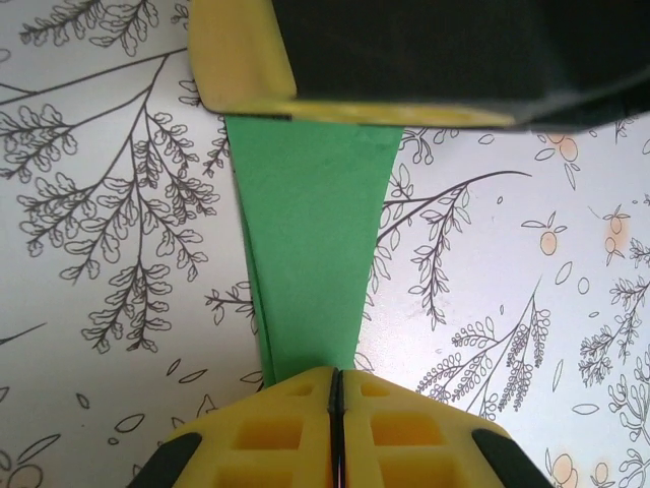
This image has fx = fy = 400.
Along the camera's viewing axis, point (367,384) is 0.081 metres out.
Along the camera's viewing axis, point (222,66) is 0.070 metres out.
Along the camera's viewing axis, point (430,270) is 0.112 metres out.
